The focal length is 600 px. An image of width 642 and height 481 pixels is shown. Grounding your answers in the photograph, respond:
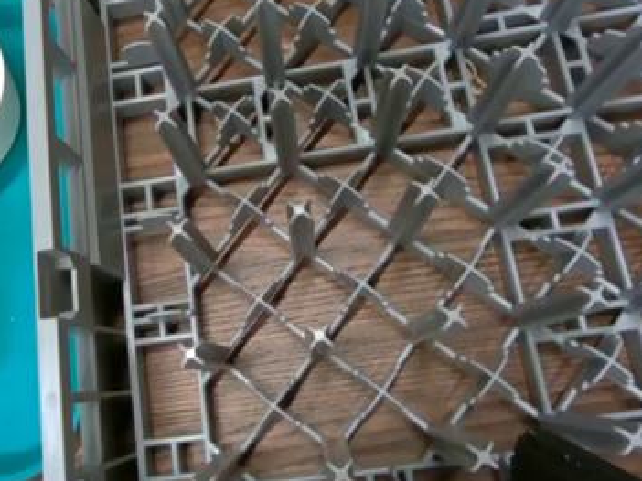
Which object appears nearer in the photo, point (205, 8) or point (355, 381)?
point (355, 381)

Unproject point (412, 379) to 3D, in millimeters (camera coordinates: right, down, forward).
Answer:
(47, 74, 327)

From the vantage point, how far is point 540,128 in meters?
0.357

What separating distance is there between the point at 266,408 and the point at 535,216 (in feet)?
0.590

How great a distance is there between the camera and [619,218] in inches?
13.67

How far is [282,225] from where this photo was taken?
1.121 ft

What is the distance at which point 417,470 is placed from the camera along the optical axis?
31.7 cm

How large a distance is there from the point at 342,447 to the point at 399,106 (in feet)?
0.556

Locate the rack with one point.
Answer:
[414, 189]

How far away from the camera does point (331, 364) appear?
1.072ft

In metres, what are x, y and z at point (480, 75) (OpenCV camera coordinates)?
(0.090, -0.095, 0.360)

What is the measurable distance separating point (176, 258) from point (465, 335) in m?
0.164

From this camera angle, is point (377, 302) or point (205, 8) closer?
point (377, 302)

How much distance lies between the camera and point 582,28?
366 millimetres

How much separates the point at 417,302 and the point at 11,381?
9.28 inches

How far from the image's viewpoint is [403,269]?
340 millimetres

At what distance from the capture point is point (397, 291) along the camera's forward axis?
0.337 metres
